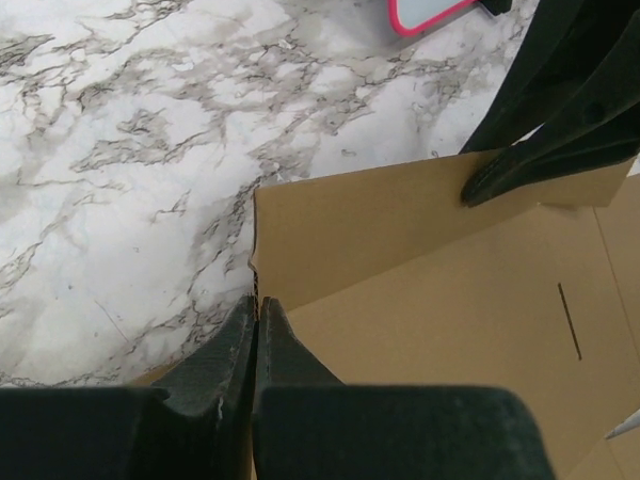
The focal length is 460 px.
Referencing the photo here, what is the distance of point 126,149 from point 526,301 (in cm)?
28.9

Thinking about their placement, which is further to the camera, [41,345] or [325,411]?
[41,345]

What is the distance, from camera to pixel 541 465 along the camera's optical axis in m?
0.033

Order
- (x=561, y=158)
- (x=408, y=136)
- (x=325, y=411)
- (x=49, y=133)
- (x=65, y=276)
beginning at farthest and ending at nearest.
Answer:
(x=408, y=136), (x=49, y=133), (x=65, y=276), (x=561, y=158), (x=325, y=411)

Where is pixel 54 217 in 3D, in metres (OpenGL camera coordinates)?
(-0.160, 0.014, -0.266)

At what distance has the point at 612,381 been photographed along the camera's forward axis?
0.370 meters

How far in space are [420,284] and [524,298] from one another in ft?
0.322

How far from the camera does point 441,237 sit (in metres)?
0.276

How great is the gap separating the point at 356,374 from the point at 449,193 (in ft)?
0.357

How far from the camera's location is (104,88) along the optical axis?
30.4 centimetres

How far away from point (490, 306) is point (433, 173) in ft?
0.377

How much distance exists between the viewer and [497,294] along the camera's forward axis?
0.311 meters

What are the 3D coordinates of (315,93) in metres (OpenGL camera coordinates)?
(-0.005, 0.115, -0.366)

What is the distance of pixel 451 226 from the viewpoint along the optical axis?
27.8 cm

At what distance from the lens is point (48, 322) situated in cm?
24.8

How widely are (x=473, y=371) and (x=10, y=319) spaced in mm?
274

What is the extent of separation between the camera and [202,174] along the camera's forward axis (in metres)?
0.310

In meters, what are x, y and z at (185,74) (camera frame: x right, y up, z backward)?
(-0.098, 0.120, -0.330)

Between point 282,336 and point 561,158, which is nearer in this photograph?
point 282,336

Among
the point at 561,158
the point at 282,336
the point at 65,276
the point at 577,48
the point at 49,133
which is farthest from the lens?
the point at 49,133

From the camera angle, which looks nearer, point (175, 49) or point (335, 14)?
point (175, 49)

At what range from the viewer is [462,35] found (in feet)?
1.475

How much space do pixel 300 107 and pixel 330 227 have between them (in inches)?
7.03
